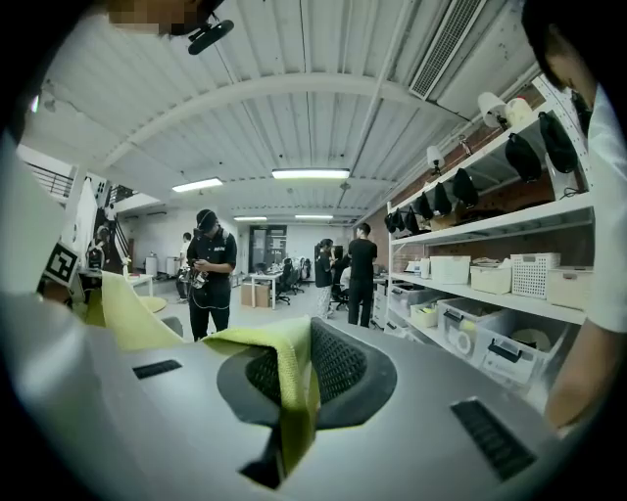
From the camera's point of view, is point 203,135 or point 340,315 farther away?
point 340,315
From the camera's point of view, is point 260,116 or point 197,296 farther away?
point 260,116
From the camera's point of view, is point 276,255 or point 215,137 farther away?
point 276,255
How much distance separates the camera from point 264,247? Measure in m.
approx. 4.83 meters
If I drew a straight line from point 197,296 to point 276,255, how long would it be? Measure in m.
approx. 3.73 meters
